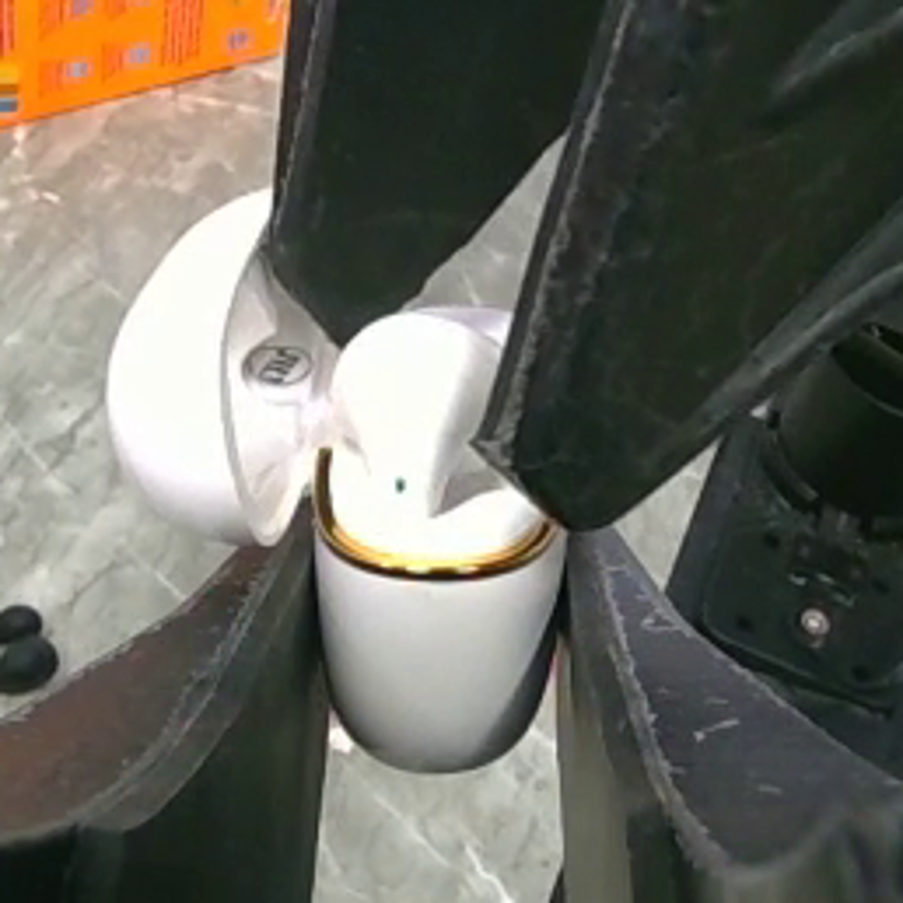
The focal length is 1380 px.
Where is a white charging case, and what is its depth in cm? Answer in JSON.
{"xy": [239, 414], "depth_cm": 11.8}
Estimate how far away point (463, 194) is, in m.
0.135
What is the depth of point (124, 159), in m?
0.571
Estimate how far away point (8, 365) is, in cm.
47.4
